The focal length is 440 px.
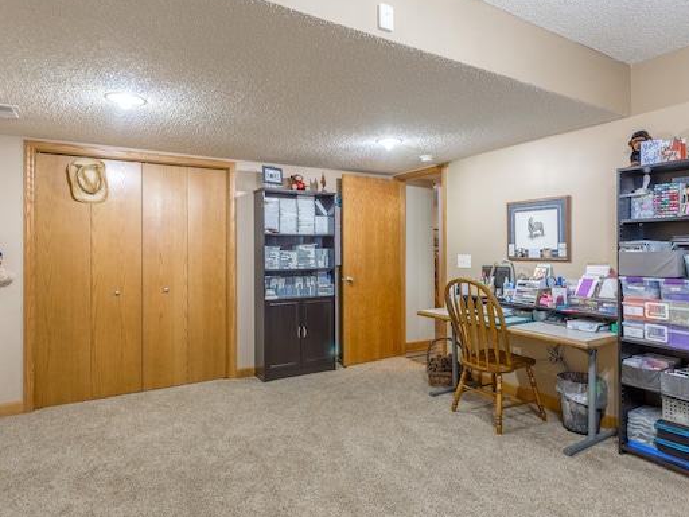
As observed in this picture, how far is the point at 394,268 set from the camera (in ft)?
16.4

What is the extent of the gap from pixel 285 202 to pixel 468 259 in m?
1.87

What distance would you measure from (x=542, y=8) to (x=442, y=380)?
2.90 metres

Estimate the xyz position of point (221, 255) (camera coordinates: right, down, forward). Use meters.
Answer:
(-1.18, -0.04, 4.26)

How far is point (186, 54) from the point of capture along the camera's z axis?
6.44 ft

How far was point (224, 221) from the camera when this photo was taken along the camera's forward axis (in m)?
4.26

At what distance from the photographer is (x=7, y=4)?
5.19 feet

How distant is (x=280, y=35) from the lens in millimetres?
1791

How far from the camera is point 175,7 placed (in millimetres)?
1585

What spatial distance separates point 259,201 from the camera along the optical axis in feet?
14.1

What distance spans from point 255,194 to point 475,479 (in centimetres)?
317

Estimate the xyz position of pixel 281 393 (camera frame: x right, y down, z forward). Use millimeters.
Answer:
(-533, 1161, 3803)

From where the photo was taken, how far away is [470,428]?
2972 millimetres

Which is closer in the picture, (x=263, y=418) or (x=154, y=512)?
(x=154, y=512)

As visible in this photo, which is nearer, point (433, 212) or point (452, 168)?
point (452, 168)

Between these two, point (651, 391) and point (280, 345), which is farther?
point (280, 345)

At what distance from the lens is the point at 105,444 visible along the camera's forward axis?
9.49ft

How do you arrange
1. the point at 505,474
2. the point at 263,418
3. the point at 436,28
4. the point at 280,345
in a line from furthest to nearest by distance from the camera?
the point at 280,345 > the point at 263,418 > the point at 505,474 > the point at 436,28

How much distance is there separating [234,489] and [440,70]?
7.84 ft

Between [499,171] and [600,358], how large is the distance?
1712 mm

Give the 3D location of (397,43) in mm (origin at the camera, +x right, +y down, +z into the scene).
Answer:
(232, -930, 1855)

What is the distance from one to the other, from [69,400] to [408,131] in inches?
136

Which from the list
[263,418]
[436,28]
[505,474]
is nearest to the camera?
[436,28]
